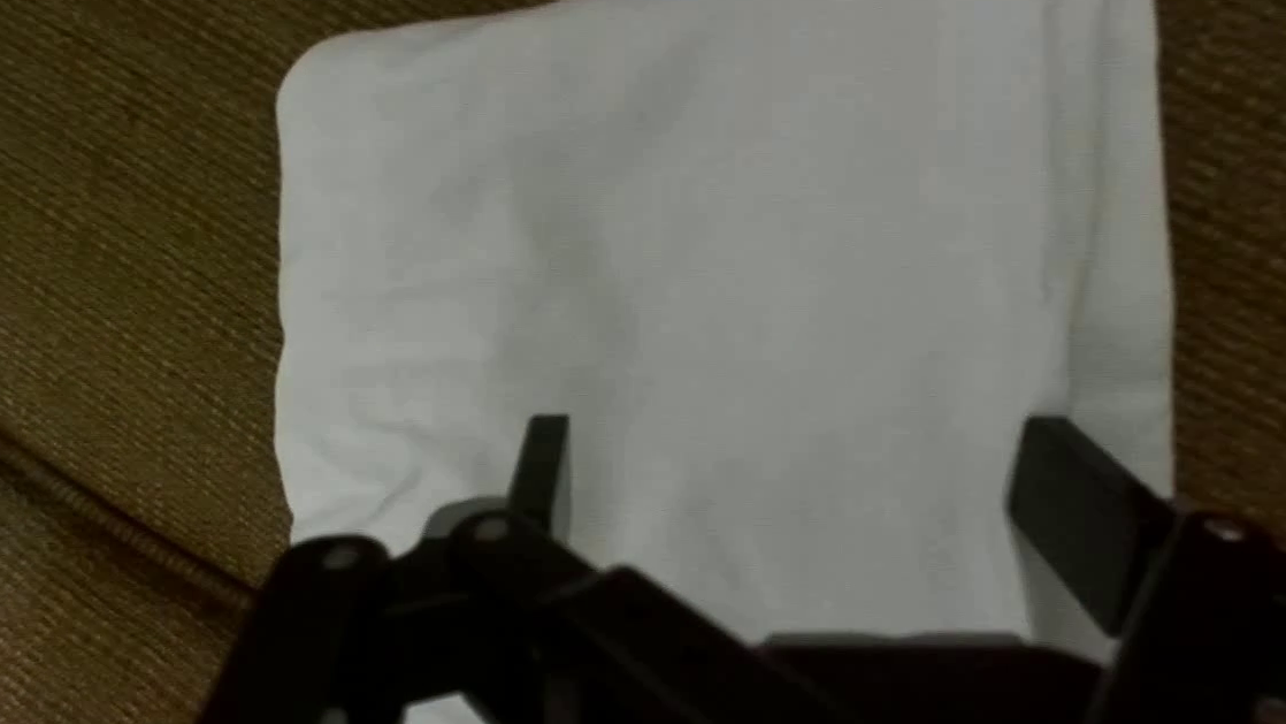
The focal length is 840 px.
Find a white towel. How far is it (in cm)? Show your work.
Location: (734, 212)
Edges: (281, 302), (1169, 287)
Size in pixels = √((1169 - 281)² + (302 - 287)²) = 888 px
Physical size ≈ 19.7 cm
Distance from the camera = focal length · physical size / size in pixels = 840 · 19.7 / 888 = 18.6 cm
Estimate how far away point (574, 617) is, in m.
0.090
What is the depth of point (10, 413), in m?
0.274
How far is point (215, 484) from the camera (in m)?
0.251
